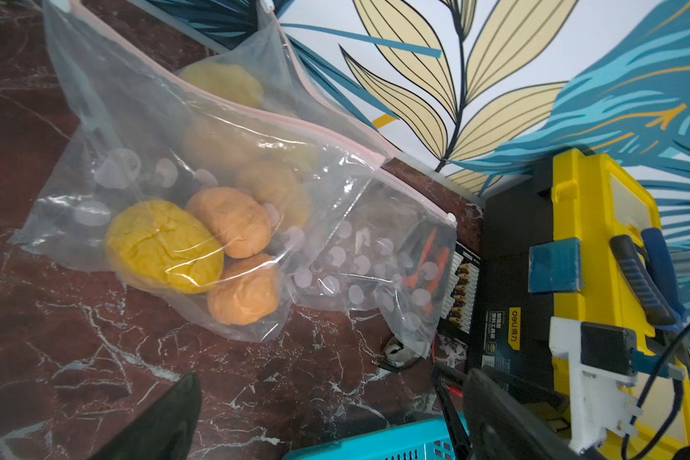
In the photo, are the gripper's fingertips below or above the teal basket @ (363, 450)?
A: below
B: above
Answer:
B
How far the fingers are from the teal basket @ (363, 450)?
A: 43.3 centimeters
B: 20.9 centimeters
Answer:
B
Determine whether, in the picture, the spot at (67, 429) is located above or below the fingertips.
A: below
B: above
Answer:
A
